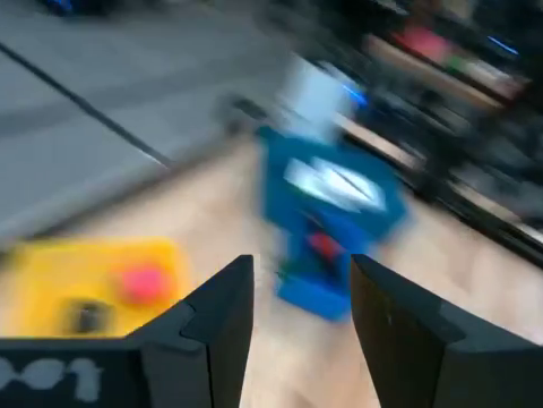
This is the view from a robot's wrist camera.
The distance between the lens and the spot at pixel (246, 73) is 336cm.
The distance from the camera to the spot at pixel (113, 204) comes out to 50cm.
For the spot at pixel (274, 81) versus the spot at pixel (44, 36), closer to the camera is the spot at pixel (44, 36).
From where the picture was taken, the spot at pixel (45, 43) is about 262cm away.
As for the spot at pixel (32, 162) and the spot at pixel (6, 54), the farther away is the spot at pixel (6, 54).
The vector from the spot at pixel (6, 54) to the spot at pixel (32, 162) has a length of 118cm.
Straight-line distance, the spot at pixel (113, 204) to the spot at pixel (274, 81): 315cm.
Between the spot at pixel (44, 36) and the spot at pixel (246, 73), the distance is 159cm.
